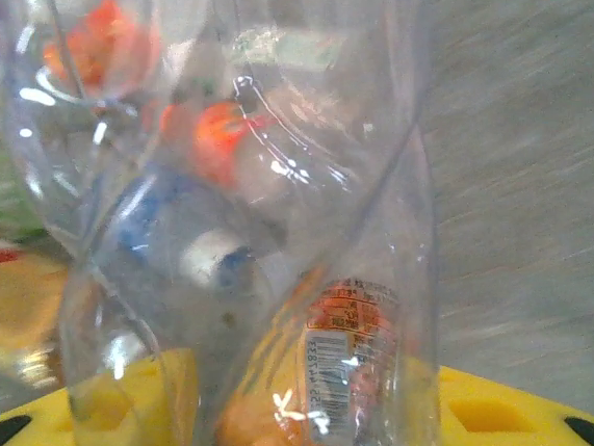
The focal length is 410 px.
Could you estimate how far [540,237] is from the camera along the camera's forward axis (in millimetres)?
224

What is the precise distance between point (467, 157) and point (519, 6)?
13.5 centimetres

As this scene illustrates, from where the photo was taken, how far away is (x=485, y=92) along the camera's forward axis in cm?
27.2

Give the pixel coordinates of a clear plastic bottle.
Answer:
[241, 213]

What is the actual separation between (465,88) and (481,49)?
0.04 metres

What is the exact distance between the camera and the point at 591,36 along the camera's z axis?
0.27m

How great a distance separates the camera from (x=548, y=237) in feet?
0.73

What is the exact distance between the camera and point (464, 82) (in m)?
0.28

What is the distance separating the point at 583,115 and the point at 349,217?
0.16m

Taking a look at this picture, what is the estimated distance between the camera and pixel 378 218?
0.25m

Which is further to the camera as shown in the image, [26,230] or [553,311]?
[26,230]

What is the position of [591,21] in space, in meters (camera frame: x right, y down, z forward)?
(0.199, -0.136, 0.271)

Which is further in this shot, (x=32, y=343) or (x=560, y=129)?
(x=560, y=129)

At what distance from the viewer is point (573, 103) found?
0.25 m

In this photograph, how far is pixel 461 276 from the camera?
22.7 cm

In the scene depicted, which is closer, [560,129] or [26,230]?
[560,129]

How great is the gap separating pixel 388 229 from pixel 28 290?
21.3 centimetres

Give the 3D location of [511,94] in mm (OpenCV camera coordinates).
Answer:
(141, -85, 266)
